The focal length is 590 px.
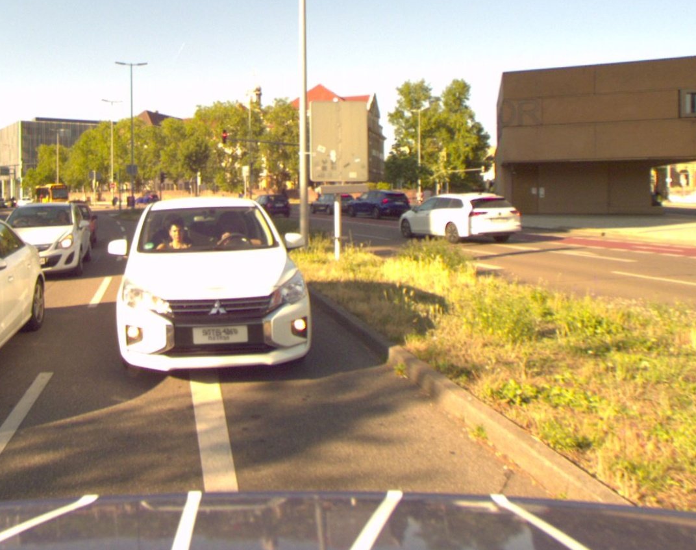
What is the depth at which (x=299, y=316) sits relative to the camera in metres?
5.02

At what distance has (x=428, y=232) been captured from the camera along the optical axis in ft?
65.1

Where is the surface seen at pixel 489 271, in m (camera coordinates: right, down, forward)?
(2.70, -0.16, 13.56)

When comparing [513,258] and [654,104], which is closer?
[513,258]

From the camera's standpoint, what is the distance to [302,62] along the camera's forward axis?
1368cm

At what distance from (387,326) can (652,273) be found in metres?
8.05

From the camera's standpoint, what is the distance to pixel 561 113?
107 ft

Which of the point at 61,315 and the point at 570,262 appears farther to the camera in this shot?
the point at 570,262

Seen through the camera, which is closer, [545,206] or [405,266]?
[405,266]

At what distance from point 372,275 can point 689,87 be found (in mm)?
26571

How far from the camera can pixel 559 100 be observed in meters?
32.5

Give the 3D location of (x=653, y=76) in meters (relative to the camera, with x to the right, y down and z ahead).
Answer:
(13.78, -9.57, 31.61)

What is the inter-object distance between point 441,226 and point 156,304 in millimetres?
15242

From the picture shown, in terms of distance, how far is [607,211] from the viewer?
3623 centimetres

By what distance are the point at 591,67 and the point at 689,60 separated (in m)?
3.79

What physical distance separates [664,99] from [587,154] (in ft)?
12.9

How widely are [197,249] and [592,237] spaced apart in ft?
57.6

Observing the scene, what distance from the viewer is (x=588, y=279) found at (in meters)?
12.3

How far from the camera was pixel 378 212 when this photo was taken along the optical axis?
33016 millimetres

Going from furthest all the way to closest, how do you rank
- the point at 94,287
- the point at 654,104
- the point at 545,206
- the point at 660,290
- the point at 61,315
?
the point at 545,206 → the point at 654,104 → the point at 660,290 → the point at 94,287 → the point at 61,315

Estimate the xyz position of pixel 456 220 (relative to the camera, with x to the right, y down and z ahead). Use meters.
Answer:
(2.85, -1.66, 18.45)

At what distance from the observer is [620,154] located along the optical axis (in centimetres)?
3237

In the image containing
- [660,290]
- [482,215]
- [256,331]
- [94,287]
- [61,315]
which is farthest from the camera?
[482,215]
